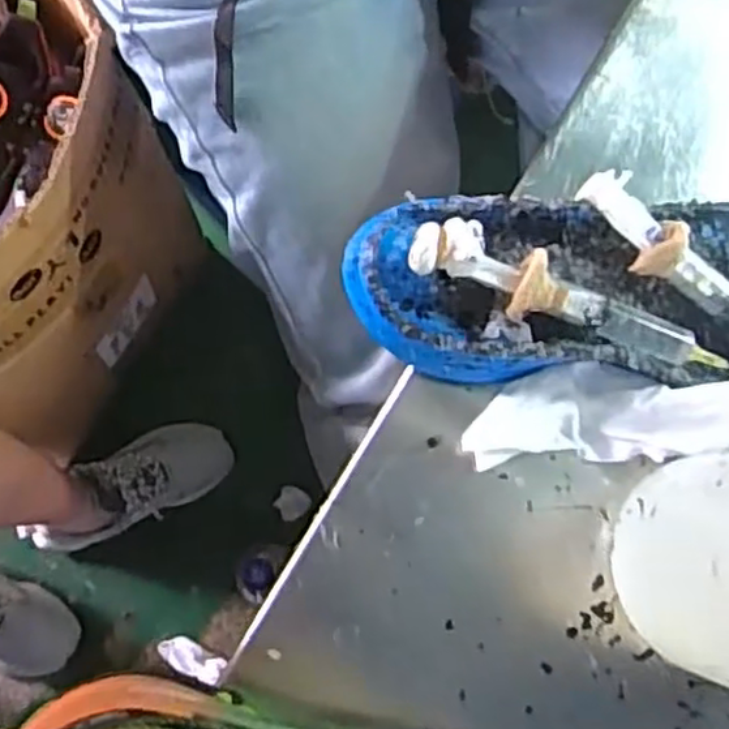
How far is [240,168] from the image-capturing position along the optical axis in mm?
648

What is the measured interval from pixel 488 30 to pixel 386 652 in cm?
42.5

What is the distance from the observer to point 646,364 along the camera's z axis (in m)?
0.395

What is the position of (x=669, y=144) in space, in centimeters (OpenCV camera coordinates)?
(16.2, -11.7, 45.5)

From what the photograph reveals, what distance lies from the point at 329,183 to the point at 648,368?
324 mm

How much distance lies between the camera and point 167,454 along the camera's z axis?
110.2cm

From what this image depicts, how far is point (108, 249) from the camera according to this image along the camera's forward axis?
801mm

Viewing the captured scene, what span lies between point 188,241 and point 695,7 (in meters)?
0.770

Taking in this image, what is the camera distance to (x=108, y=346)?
3.144 ft

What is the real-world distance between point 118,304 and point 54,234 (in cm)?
19.9

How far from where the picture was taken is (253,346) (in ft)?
3.541

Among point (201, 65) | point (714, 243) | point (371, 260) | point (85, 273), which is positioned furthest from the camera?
point (85, 273)

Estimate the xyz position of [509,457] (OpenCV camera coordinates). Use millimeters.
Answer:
(67, 42, 414)

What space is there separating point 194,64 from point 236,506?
619mm

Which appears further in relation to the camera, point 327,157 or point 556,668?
point 327,157

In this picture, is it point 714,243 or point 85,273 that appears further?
point 85,273

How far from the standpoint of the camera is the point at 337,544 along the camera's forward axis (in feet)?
1.342

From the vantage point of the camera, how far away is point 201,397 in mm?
1101

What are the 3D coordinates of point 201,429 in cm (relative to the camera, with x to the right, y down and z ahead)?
(-20.5, 7.9, 110.9)

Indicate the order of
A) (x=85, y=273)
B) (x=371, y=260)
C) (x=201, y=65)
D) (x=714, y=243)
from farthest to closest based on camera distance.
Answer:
(x=85, y=273)
(x=201, y=65)
(x=714, y=243)
(x=371, y=260)

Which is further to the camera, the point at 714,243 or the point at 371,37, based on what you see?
the point at 371,37

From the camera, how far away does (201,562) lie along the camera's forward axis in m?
1.068

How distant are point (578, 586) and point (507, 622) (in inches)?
1.43
